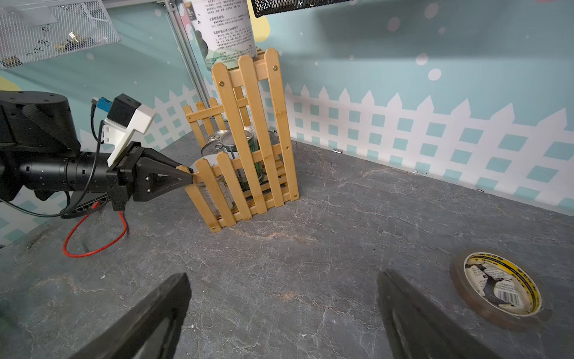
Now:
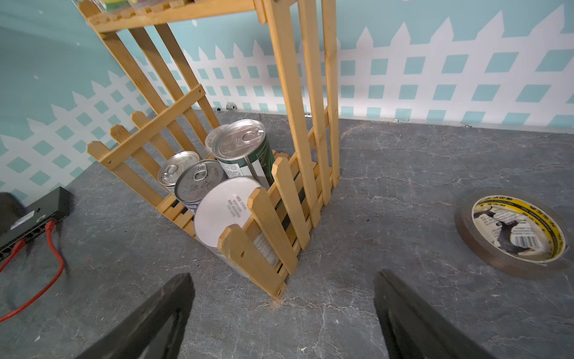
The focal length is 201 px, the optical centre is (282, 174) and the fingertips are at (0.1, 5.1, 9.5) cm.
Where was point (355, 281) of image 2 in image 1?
[355, 294]
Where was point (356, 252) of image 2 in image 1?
[359, 272]
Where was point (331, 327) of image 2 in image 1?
[329, 324]
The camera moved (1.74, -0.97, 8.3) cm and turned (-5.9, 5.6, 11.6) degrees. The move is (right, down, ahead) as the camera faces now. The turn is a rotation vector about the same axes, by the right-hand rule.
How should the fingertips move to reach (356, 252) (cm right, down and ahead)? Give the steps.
In image 1: (359, 272)
Lens distortion: small, but non-square pixels can throw off triangulation
Depth by eye ~ 28.5 cm
Right of the camera ~ 10.4 cm
Down from the camera ~ 10.3 cm
From the fingertips = (right, down, depth) - fingertips = (10.4, 10.3, 28.5) - (0.1, 5.1, 9.5) = (10.3, 5.2, 19.0) cm
Would closing now pinch that exact spot? no
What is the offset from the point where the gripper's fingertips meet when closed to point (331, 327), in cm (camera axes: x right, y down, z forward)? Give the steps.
In image 1: (329, 324)
Lens distortion: small
With the camera's turn undone = (329, 324) rotated by (5.9, -5.6, -11.6) degrees = (331, 282)
Shift in y = 282 - 327 = -45 px
Pixels from centre = 282 - 174 = 108 px
Depth = (focal length * move down - pixels from centre * move ahead) / shift = (201 * (-0.97) - 108 * 8.3) / (-45) = (-194.97 - 896.4) / (-45) = -1091.37 / (-45) = 24.3 cm
Right of the camera ~ 5.9 cm
Down from the camera ~ 17.3 cm
From the fingertips = (right, down, depth) - fingertips = (5.9, 17.3, 24.3) - (0.1, 5.1, 9.5) = (5.8, 12.2, 14.8) cm
Would closing now pinch that exact spot? no
